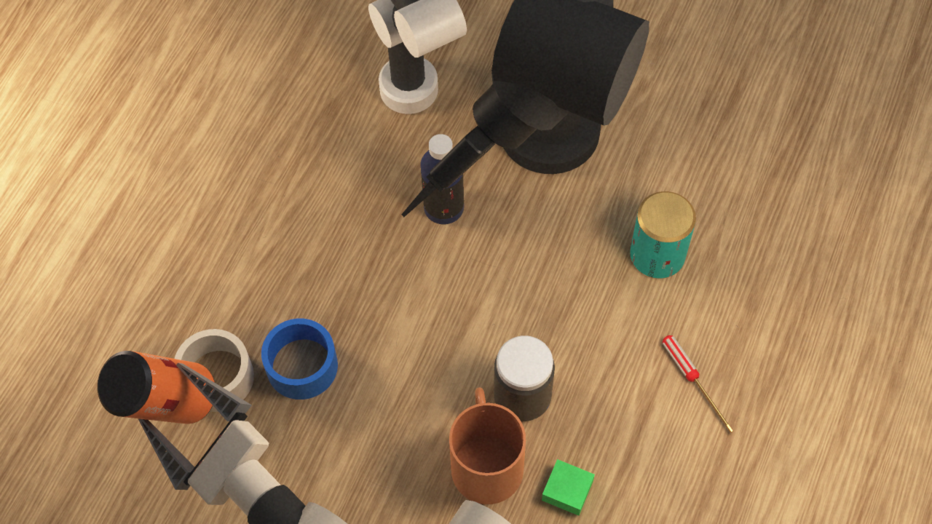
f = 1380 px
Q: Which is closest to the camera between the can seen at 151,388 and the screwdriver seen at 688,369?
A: the can
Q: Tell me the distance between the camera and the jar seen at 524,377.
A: about 5.4 feet
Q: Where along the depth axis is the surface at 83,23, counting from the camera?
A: about 6.7 feet
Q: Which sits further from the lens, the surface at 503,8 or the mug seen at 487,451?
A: the surface at 503,8
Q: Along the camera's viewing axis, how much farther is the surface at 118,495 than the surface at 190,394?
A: about 0.9 feet
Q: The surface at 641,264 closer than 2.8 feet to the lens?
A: no
